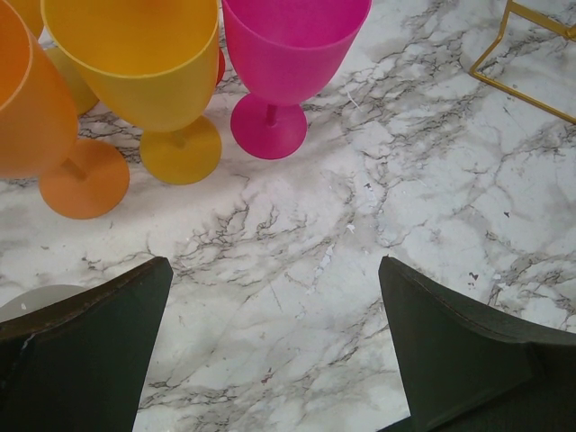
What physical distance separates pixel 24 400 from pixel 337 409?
0.931 feet

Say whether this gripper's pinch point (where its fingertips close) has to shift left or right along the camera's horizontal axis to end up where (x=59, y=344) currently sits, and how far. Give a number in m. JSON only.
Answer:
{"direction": "left", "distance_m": 0.045}

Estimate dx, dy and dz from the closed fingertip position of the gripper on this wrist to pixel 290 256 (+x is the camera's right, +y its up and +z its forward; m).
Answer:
(0.006, -0.015, 0.176)

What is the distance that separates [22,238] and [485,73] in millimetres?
500

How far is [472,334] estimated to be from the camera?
0.248 ft

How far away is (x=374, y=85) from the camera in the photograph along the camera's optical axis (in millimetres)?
378

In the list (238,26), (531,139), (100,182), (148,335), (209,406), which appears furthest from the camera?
(531,139)

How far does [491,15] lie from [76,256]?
525 mm

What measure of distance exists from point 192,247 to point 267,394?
14.3cm

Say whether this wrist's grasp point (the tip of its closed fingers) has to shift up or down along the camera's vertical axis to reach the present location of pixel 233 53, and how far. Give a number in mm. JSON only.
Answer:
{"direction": "up", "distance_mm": 119}

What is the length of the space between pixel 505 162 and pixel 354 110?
0.578 feet

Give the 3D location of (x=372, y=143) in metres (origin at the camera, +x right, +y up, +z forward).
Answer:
(0.083, 0.079, 0.362)

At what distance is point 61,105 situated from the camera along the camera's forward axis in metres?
0.194

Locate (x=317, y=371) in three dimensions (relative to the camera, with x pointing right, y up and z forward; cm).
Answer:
(2.3, -13.2, 30.8)

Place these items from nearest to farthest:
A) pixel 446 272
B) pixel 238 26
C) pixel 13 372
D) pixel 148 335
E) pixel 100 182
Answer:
1. pixel 13 372
2. pixel 148 335
3. pixel 238 26
4. pixel 100 182
5. pixel 446 272

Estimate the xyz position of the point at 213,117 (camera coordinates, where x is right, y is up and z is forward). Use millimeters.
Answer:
(-75, 100, 344)

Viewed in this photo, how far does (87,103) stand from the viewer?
1.070 ft

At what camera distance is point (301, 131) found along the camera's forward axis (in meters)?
0.352

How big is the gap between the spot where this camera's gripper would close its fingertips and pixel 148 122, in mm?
129

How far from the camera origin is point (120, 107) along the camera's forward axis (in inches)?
7.77

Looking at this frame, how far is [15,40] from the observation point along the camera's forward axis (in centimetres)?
18.7

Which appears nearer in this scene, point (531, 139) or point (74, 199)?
point (74, 199)

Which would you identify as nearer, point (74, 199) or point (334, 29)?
point (334, 29)

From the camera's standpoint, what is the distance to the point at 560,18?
0.439m

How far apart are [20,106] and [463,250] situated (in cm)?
36.3

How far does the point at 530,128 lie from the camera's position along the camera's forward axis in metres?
0.396

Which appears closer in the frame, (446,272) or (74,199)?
(74,199)
